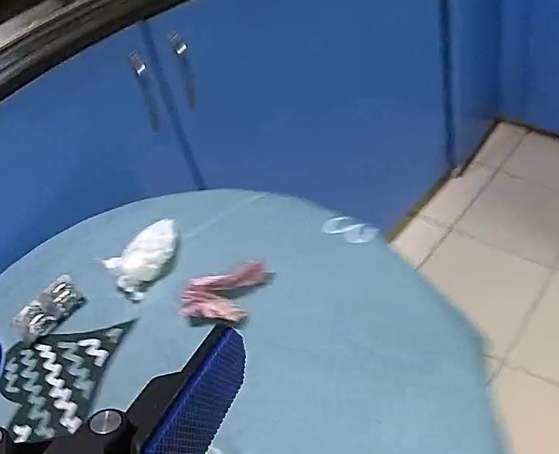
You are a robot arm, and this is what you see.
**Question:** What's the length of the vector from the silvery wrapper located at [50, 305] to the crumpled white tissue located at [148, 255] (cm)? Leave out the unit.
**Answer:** 11

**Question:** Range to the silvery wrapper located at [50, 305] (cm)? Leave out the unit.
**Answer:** 37

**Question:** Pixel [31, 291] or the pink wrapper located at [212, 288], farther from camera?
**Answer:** pixel [31, 291]

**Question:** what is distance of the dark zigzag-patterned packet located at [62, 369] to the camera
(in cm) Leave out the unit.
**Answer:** 34

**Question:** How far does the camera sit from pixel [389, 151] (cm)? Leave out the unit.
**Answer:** 103

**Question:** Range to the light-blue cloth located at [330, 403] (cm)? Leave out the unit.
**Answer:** 27

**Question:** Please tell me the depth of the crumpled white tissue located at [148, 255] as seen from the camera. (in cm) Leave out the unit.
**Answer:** 38

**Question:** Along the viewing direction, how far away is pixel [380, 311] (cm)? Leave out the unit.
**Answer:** 31

